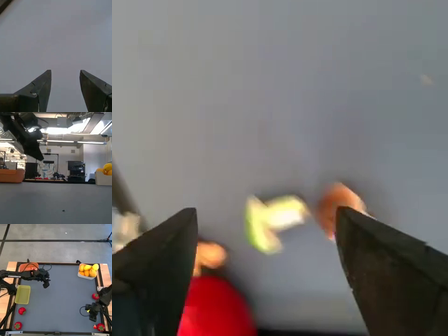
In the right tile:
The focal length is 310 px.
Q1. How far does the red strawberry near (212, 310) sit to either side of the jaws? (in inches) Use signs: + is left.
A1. +1.1

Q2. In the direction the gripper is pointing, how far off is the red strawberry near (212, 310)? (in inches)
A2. 1.6

